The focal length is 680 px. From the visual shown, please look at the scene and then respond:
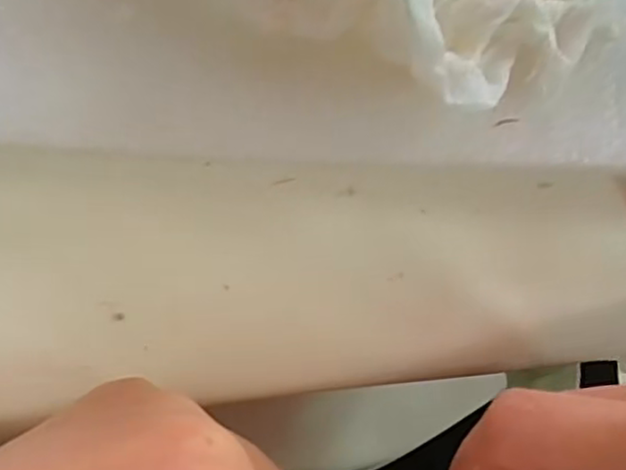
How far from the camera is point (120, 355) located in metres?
0.159

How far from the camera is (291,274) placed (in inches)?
7.08

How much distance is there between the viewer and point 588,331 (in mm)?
195

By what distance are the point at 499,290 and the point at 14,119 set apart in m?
0.130

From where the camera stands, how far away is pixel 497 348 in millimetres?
187

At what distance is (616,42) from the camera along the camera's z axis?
7.47 inches

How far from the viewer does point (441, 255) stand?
18.6 centimetres

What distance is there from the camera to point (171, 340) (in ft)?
0.542

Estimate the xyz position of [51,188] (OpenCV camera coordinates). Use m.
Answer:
(-0.063, -0.010, 0.162)

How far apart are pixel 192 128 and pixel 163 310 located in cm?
4.6

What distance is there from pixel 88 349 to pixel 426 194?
97mm

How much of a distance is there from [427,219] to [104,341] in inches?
3.55

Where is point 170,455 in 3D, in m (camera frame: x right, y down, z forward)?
(-0.026, 0.039, 0.114)

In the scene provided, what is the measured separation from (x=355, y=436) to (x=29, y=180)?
0.165 meters

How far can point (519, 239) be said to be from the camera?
0.626ft

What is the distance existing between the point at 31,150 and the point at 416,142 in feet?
0.310

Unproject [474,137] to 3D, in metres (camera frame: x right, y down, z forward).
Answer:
(0.040, -0.023, 0.180)

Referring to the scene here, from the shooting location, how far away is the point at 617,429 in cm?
14.1
